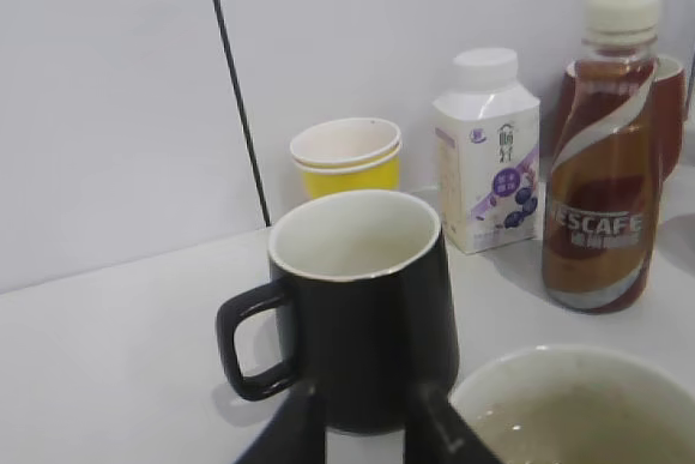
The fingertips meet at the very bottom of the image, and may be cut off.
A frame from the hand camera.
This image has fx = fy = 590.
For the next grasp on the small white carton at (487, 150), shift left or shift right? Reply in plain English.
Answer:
To grasp the small white carton, the jaws have to slide right.
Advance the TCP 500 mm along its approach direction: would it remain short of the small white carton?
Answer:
no
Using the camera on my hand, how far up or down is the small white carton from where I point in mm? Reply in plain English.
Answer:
In tool coordinates, the vertical delta from the gripper's pointing axis to the small white carton is 12 mm up.
